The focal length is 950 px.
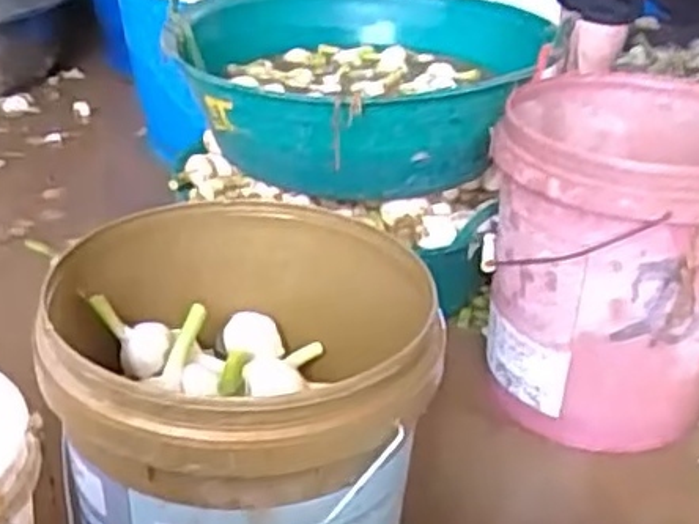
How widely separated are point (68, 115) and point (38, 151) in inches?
5.74

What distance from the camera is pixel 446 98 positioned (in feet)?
3.490

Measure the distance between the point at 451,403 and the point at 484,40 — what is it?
52.9 centimetres

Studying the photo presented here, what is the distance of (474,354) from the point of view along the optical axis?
47.41 inches

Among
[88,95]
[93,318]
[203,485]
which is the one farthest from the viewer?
[88,95]

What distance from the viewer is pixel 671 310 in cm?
99.8

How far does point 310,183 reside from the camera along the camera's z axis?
1.139 m

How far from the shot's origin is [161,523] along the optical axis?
665 mm

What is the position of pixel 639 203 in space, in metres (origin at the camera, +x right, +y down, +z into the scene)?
(0.275, -0.055, 0.930)

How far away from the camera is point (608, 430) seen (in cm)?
110.0

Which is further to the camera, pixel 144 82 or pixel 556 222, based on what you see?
pixel 144 82

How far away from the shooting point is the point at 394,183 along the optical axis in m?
1.144

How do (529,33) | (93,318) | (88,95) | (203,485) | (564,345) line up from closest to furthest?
(203,485)
(93,318)
(564,345)
(529,33)
(88,95)

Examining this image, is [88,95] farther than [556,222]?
Yes

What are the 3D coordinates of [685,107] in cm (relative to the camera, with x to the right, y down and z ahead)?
(38.6, -17.7, 113.7)

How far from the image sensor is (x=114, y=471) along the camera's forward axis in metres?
0.654

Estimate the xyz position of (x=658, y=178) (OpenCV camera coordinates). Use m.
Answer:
(0.290, -0.078, 0.923)

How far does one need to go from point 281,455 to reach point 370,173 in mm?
555

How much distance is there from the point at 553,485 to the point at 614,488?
0.066m

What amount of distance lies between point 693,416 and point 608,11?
26.51 inches

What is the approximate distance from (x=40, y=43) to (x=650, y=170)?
1393 millimetres

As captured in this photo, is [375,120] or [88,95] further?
[88,95]

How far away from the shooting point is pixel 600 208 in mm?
942
